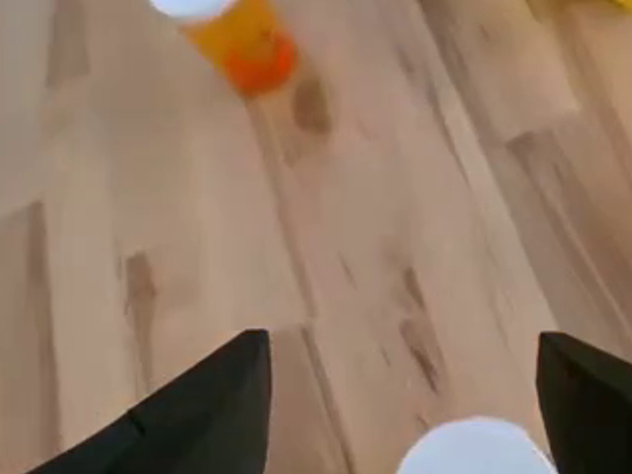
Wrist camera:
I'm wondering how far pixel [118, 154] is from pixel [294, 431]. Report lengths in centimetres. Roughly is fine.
18 cm
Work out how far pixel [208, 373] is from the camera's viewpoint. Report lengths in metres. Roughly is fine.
0.09 m
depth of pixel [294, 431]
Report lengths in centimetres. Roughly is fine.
26 cm
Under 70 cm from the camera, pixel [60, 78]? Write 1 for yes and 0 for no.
1
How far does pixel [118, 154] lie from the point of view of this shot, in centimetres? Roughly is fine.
34 cm
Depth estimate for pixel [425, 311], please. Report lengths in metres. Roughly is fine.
0.25 m
